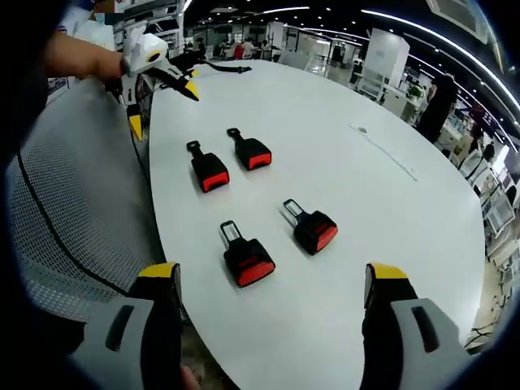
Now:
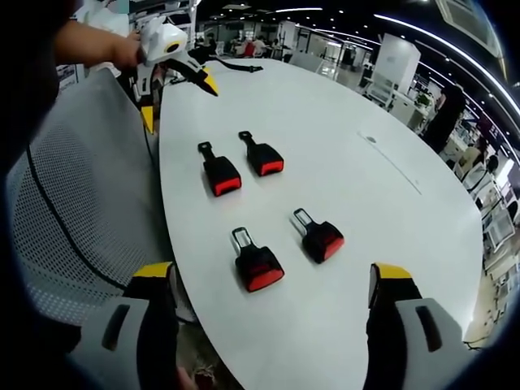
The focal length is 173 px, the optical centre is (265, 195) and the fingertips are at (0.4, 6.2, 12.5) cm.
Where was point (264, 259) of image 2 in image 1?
[253, 252]
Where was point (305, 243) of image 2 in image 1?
[297, 234]
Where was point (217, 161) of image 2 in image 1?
[205, 157]
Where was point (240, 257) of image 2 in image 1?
[228, 251]
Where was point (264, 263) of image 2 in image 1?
[254, 256]
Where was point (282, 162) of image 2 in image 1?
[270, 154]
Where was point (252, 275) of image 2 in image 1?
[242, 269]
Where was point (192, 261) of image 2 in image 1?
[182, 258]
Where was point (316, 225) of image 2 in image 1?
[307, 215]
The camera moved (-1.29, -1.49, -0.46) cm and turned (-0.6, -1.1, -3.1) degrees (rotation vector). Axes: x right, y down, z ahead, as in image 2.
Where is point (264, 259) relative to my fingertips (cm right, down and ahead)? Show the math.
Match in image 1: (253, 252)
Lens distortion: small
Without the rotation = (253, 252) rotated by (0.6, 1.1, 3.1) degrees = (253, 249)
Shift in x = 253 - 264 = -11 px
Pixels from centre = 253 - 265 = -12 px
Depth = (focal length * move right - pixels from centre * move ahead) / shift = (173 * (-1.29) - (-12) * (-0.46)) / (-11) = (-223.17 - 5.52) / (-11) = -228.69 / (-11) = 20.8 cm
Right of the camera ≈ -0.1 cm
Down from the camera ≈ 8.1 cm
From the fingertips = (right, down, depth) - fingertips = (-0.1, 8.1, 20.8) - (0.4, 6.2, 12.5) = (-0.5, 1.9, 8.3) cm
Is that point where the fingertips would close? no
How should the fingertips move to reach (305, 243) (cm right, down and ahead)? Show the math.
Match in image 1: (297, 234)
Lens distortion: small
Without the rotation = (297, 234) rotated by (0.6, 1.1, 3.1) degrees = (298, 234)
Shift in y = 234 - 243 = -9 px, too small to triangulate
Depth ≈ 23.8 cm
Right of the camera ≈ 5.8 cm
Down from the camera ≈ 6.9 cm
From the fingertips = (right, down, depth) - fingertips = (5.8, 6.9, 23.8) - (0.4, 6.2, 12.5) = (5.4, 0.7, 11.3) cm
Is that point where the fingertips would close? no
